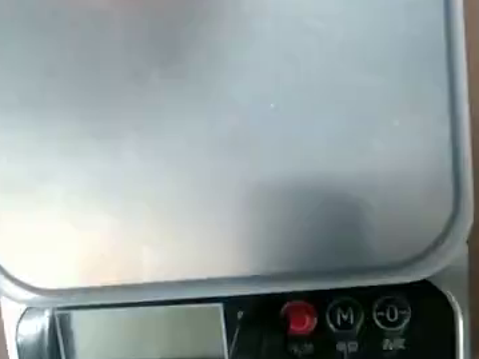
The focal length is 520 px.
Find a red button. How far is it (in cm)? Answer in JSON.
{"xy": [299, 319], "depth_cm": 16.1}
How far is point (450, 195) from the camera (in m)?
0.139
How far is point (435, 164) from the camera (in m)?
0.138
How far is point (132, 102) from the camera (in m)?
0.139
